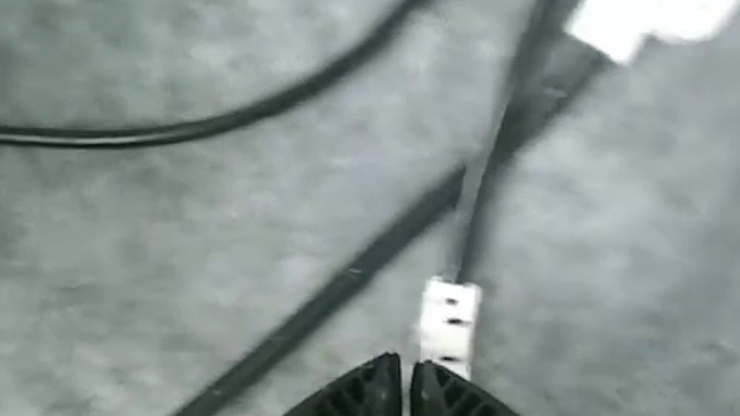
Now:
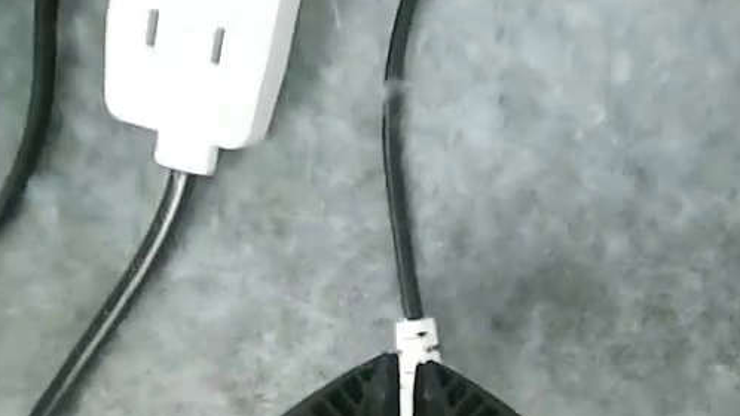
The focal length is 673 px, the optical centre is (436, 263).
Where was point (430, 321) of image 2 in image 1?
moved
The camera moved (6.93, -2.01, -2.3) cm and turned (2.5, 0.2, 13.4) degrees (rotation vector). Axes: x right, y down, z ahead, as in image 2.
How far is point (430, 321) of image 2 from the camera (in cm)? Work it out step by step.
Match in image 1: it moved, so can't triangulate
Estimated depth ≈ 15.8 cm
